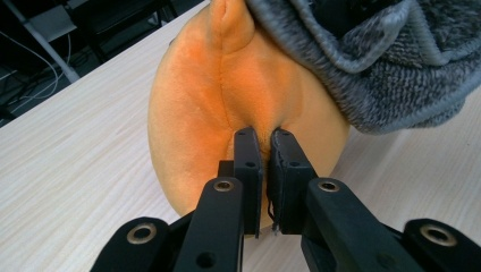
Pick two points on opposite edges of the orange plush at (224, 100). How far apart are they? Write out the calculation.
Physical size ~ 8.5 cm
Opposite edges: (148, 121), (312, 76)
Apparent size = sqrt((312 - 148)**2 + (121 - 76)**2) = 170 px
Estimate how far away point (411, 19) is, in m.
0.098
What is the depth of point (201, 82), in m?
0.117
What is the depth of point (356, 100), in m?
0.125
